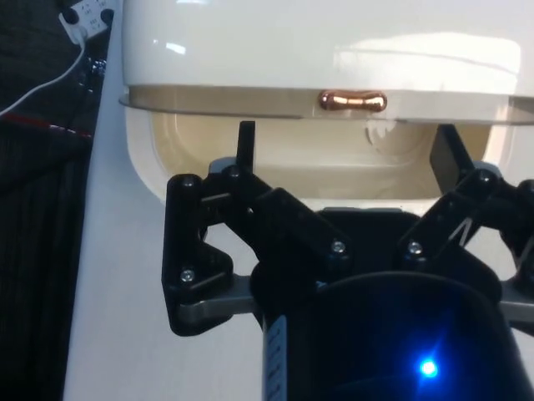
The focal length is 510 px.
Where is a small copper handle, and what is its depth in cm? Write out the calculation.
Position in the image: (352, 100)
Endpoints: (319, 101), (386, 101)
Apparent size = 386 - 319 = 67 px
True size ~ 4.4 cm
Distance from the camera = focal length * true size / apparent size = 510 * 4.4 / 67 = 33.5 cm
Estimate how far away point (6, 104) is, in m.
1.398
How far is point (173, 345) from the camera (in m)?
0.668
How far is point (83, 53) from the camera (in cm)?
135.4
